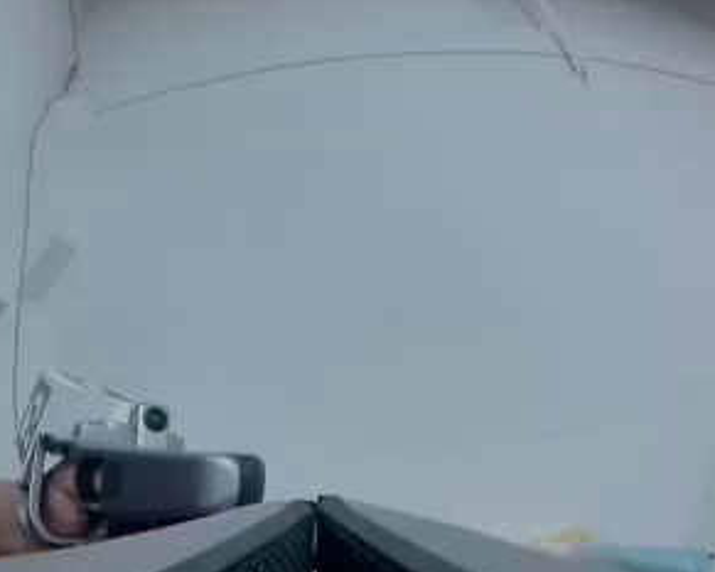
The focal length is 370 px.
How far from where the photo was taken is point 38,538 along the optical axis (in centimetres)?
13.9

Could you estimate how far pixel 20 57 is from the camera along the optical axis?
2.467 ft

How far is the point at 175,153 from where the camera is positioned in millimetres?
927

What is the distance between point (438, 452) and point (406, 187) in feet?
2.13

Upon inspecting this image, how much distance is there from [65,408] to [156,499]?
110 mm

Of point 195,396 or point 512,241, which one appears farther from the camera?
point 512,241

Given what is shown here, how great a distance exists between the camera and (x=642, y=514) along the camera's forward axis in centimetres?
75.6

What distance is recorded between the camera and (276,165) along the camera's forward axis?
938 millimetres

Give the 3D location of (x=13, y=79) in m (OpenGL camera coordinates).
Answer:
(-0.926, 0.603, -0.725)

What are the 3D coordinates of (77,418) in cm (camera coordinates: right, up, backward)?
(-17.3, -8.0, -18.5)

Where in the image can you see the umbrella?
(662, 565)

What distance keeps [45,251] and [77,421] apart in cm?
82.1

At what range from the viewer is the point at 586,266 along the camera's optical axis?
0.94 metres

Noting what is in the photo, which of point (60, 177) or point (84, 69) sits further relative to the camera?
point (84, 69)

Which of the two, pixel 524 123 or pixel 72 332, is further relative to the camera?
pixel 524 123

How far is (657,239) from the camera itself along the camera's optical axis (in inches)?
39.15

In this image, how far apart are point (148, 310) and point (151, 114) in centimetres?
60.3

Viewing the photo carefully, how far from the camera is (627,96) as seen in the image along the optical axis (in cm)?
116.6
